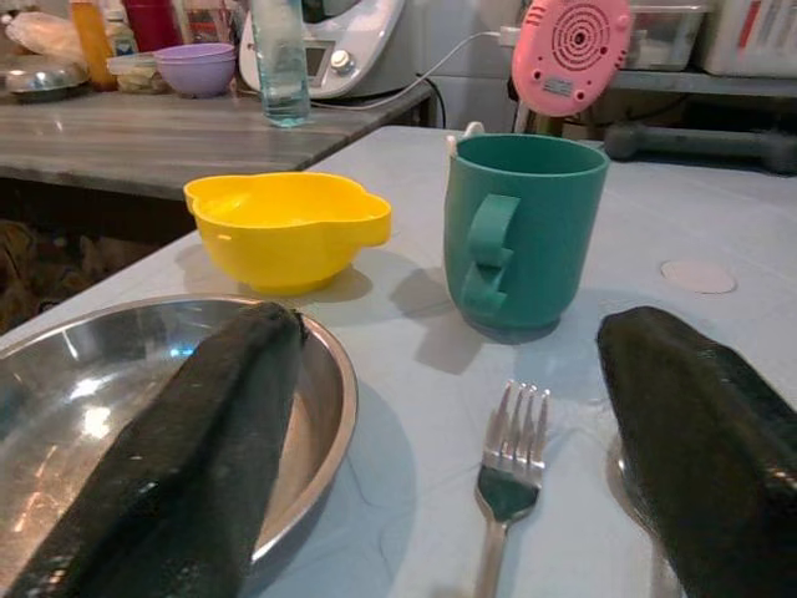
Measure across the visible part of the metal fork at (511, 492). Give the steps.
True size ~ 2.2 cm
Edge pixels: (477, 486), (537, 497)
Apparent size = sqrt((537 - 477)**2 + (497 - 486)**2) = 61 px
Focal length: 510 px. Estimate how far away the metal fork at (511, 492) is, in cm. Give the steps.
Depth = focal length * true size / apparent size = 510 * 2.2 / 61 = 18.4 cm
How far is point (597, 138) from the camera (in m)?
0.664
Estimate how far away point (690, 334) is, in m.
0.079
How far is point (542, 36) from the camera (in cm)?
56.9
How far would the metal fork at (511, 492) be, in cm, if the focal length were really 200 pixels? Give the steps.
Depth = focal length * true size / apparent size = 200 * 2.2 / 61 = 7.2 cm
